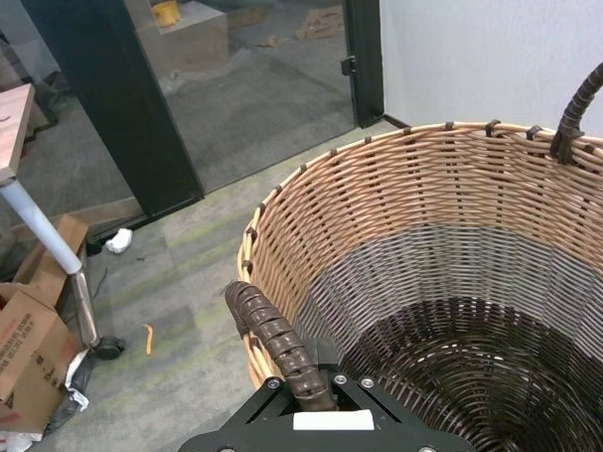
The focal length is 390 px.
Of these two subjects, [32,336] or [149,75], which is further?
[149,75]

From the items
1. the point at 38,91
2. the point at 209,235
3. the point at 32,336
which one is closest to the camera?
the point at 32,336

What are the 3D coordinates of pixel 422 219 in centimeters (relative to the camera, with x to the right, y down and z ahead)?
(8.6, -0.5, 28.0)

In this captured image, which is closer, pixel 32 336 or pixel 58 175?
pixel 32 336

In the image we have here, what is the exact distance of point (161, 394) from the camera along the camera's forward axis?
3.798 ft

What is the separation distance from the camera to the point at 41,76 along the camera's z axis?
4.342 ft

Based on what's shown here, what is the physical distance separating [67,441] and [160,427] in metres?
0.285

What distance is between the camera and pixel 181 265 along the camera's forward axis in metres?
1.554

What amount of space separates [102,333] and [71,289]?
226 millimetres

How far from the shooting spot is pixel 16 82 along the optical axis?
1301 mm

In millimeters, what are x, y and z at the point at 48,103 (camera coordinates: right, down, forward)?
(-912, -440, 1375)

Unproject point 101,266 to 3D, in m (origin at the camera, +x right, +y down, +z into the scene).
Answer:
(-0.851, 0.174, 1.633)

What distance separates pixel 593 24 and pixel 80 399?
1814 mm

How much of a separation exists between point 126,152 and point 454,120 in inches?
53.82

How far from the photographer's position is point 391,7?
1680mm

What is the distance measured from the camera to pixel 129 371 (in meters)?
1.237

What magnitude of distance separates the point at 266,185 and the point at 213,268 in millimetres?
531

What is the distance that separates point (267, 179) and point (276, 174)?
55 millimetres

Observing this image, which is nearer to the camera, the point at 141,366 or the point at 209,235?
the point at 141,366

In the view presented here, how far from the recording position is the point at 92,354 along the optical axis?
1.280 metres

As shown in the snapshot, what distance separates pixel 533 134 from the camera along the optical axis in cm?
21.7

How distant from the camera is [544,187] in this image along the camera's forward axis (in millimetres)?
222

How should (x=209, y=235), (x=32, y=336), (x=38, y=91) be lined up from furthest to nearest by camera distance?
(x=209, y=235) > (x=38, y=91) > (x=32, y=336)
